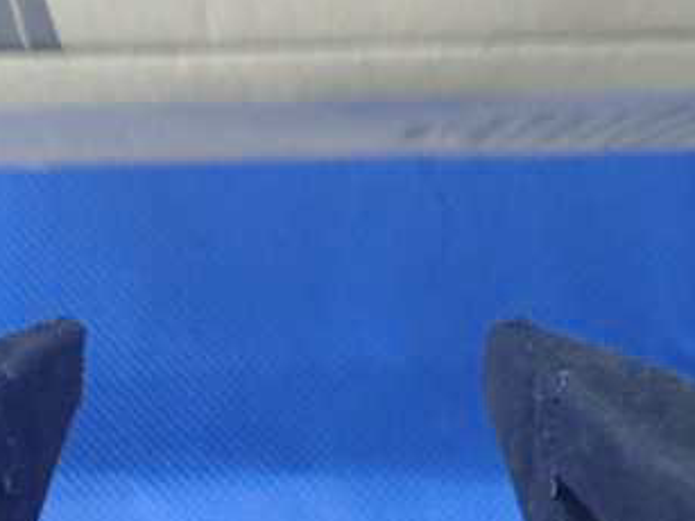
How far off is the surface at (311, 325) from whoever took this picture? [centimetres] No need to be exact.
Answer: 24
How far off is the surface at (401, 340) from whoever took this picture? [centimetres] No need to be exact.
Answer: 24
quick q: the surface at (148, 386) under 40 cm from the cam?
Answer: yes
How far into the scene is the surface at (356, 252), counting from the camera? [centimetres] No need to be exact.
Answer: 24
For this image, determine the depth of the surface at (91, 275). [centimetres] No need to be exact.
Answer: 23
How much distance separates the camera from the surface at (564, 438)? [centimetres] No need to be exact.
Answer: 13
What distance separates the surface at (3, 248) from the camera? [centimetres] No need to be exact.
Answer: 23
